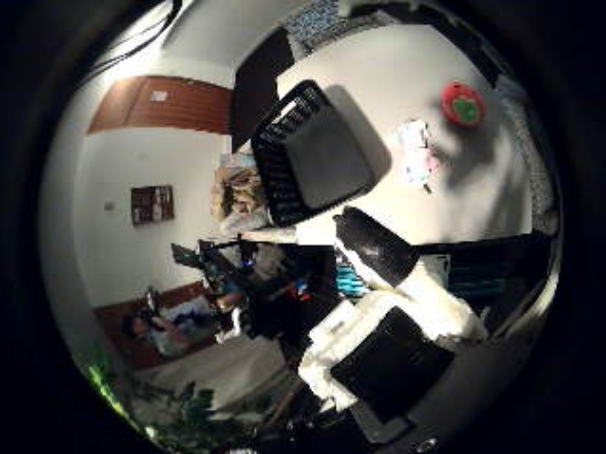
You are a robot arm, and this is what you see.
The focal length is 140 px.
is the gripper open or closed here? Can't tell clearly from this view
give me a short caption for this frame Fisheye view of a tabletop with a black basket
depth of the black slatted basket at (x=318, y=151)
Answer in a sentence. From the viewpoint of this photo, the black slatted basket at (x=318, y=151) is 433 millimeters away.
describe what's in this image A fisheye view, tilted sideways, of a white tabletop holding a black basket, a red and green round object and a small pale item, with black and white gripper-like hardware in front and a cluttered room with a wooden door and plants behind.
